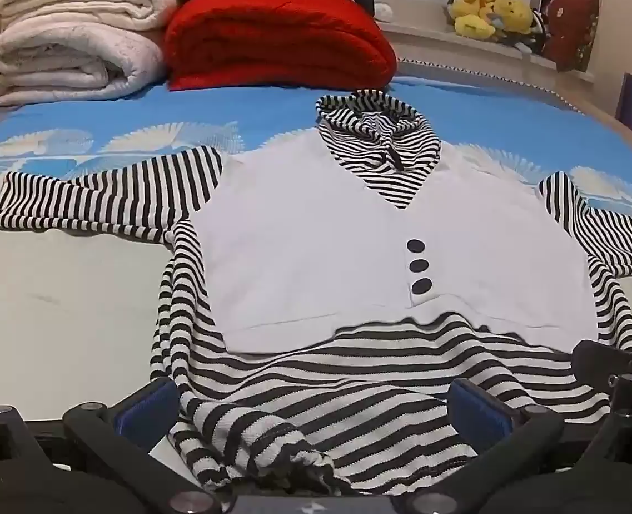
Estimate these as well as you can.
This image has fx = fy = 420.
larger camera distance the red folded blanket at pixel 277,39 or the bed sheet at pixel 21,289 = red folded blanket
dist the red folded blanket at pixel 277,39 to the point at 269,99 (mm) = 163
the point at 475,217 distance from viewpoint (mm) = 511
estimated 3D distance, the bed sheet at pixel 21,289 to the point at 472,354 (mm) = 442
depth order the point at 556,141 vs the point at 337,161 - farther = point at 556,141
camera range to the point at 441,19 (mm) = 1880
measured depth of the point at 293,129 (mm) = 729
